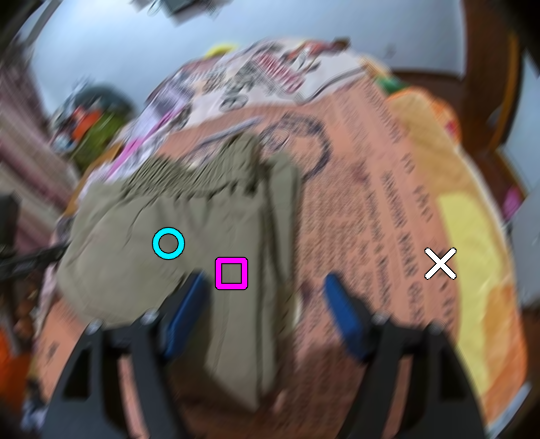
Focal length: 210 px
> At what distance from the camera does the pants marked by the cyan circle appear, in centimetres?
13cm
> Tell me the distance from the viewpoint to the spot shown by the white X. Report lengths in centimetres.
11cm
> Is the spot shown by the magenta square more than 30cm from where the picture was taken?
no
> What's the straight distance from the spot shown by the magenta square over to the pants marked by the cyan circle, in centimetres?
5cm
